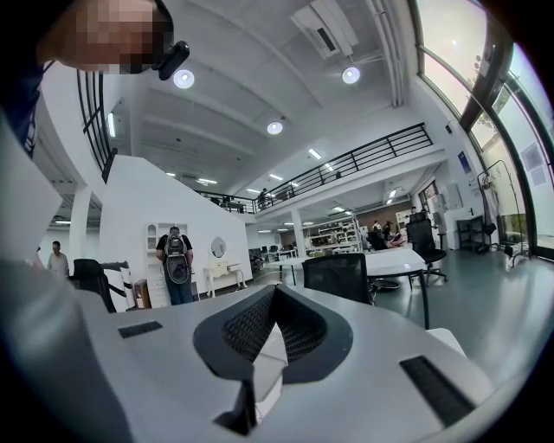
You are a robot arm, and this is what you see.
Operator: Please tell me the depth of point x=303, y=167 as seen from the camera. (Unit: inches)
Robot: approx. 206.3 in
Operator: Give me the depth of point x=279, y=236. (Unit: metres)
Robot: approx. 6.928 m
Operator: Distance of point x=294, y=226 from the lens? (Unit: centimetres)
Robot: approx. 483.5 cm
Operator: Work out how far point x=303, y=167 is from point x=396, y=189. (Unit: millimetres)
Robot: approx. 3826 mm
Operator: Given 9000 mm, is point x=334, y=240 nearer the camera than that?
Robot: yes
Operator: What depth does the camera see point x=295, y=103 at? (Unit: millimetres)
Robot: approx. 3654 mm
